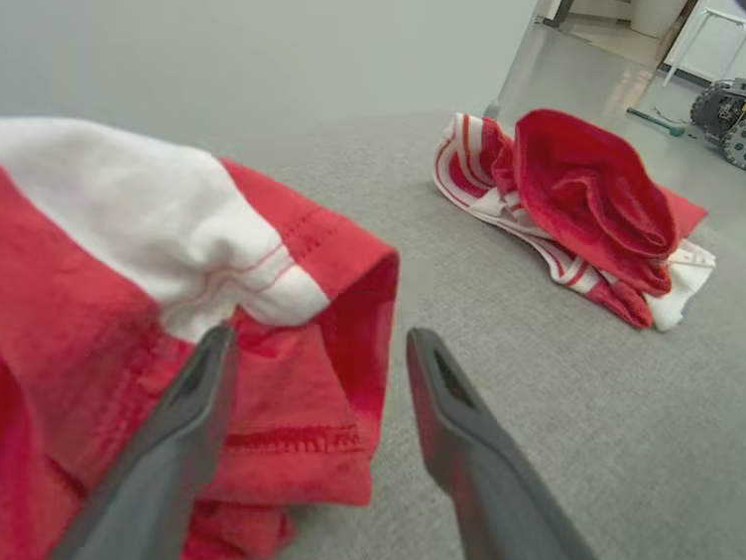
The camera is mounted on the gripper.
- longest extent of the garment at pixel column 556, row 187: 18.5cm
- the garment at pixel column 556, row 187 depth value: 28.5cm
